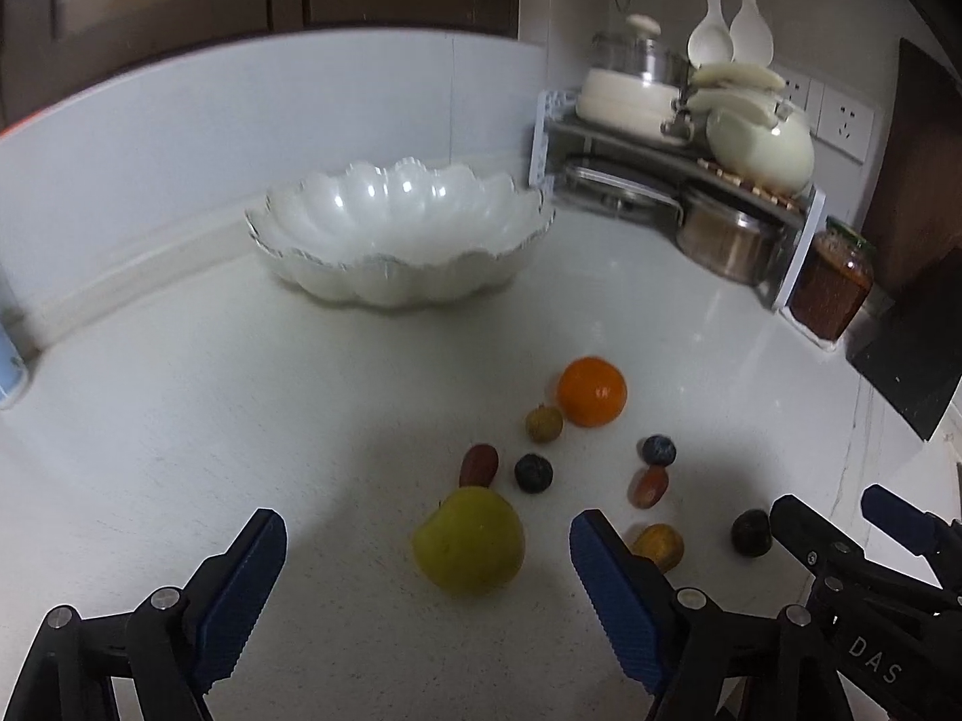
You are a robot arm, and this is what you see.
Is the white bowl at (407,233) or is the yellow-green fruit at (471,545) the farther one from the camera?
The white bowl.
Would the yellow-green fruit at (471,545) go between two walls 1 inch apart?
No.
